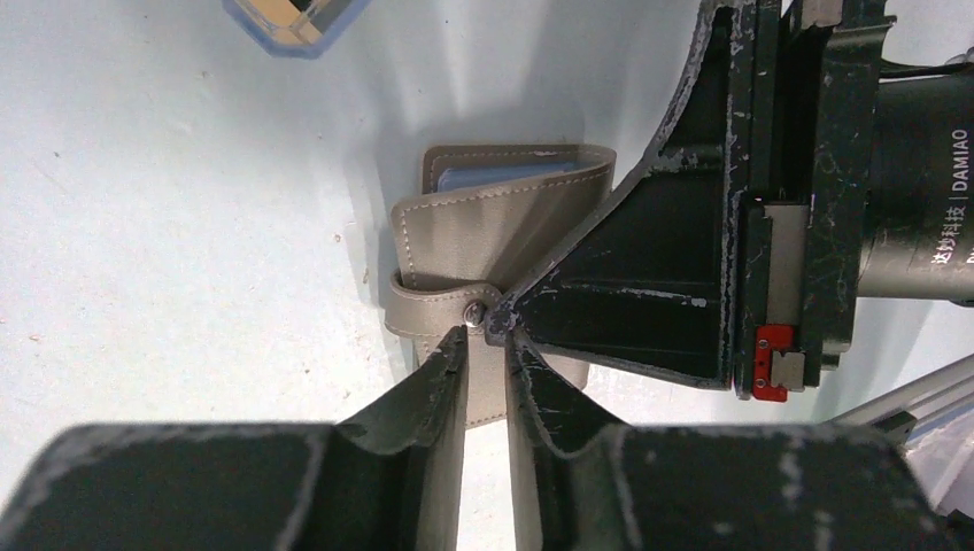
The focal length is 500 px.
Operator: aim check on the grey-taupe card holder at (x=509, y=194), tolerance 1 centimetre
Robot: no
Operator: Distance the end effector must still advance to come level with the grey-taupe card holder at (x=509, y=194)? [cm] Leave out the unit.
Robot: 4.1
